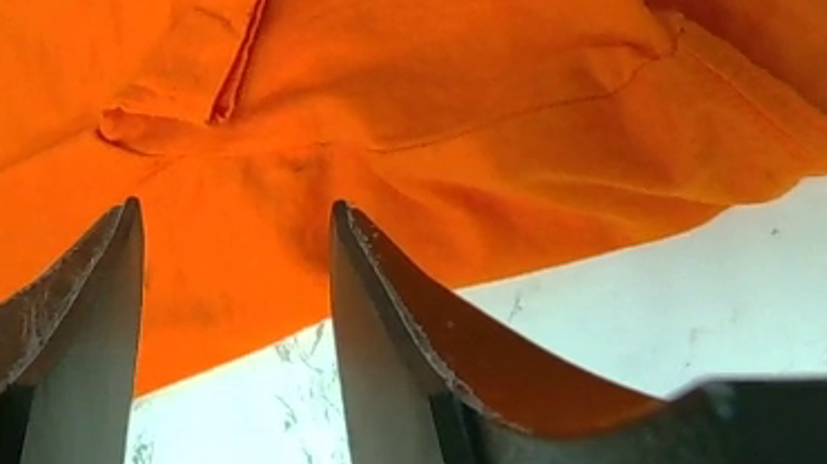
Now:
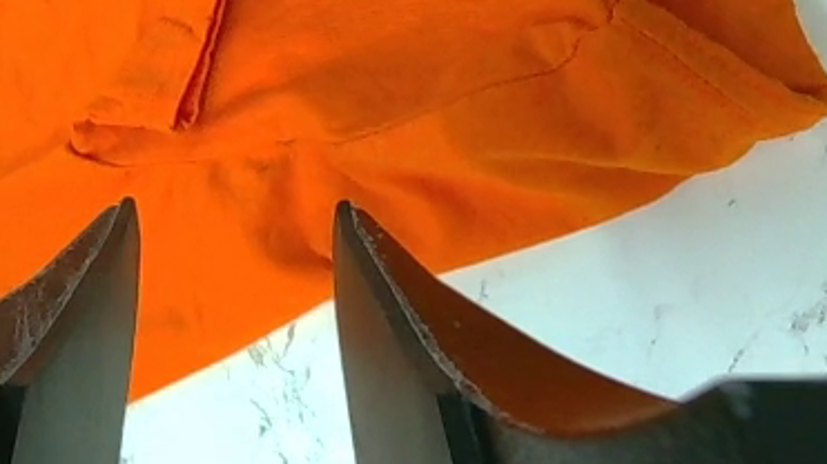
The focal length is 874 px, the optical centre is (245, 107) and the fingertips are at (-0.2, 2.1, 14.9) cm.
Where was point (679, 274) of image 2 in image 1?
[718, 299]
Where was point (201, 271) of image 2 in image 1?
[231, 266]
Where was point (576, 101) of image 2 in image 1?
[632, 128]
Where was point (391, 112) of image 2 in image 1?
[438, 123]
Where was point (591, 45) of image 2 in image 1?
[652, 74]
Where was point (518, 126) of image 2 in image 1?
[572, 148]
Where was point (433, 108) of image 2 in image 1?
[484, 123]
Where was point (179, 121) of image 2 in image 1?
[214, 115]
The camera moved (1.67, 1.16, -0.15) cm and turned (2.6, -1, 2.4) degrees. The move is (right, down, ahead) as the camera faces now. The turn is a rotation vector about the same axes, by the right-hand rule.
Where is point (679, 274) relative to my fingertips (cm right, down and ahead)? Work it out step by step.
In image 1: (718, 299)
Lens distortion: small
Without the rotation = (718, 299) rotated by (-2.6, 1, -2.4) degrees = (752, 322)
Parallax in x = 752 - 679 = 73 px
Pixels from centre = 752 - 245 = 507 px
Depth = (focal length * move right - pixels from centre * move ahead) / parallax = (874 * 1.67 - 507 * (-0.15)) / 73 = (1459.58 - (-76.05)) / 73 = 1535.63 / 73 = 21.0 cm
Right of the camera = (x - centre x) * depth / focal length = (679 - 245) * 21.0 / 874 = 10.4 cm
Down from the camera = (y - centre y) * depth / focal length = (274 - 107) * 21.0 / 874 = 4.0 cm
Offset = (right, down, depth) - fingertips = (10.4, 4.0, 21.0) - (-0.2, 2.1, 14.9) = (10.6, 1.9, 6.1) cm
Between the fingers? no
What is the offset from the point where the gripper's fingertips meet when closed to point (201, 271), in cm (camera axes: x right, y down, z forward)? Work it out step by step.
In image 1: (231, 266)
Lens distortion: small
Without the rotation = (231, 266) rotated by (-2.6, 1, -2.4) degrees = (254, 307)
Parallax in x = 254 - 201 = 53 px
Pixels from centre = 254 - 245 = 9 px
Depth = (focal length * move right - pixels from centre * move ahead) / parallax = (874 * 1.67 - 9 * (-0.15)) / 53 = (1459.58 - (-1.35)) / 53 = 1460.93 / 53 = 27.6 cm
Right of the camera = (x - centre x) * depth / focal length = (201 - 245) * 27.6 / 874 = -1.4 cm
Down from the camera = (y - centre y) * depth / focal length = (271 - 107) * 27.6 / 874 = 5.2 cm
Offset = (right, down, depth) - fingertips = (-1.4, 5.2, 27.6) - (-0.2, 2.1, 14.9) = (-1.2, 3.1, 12.7) cm
Between the fingers? no
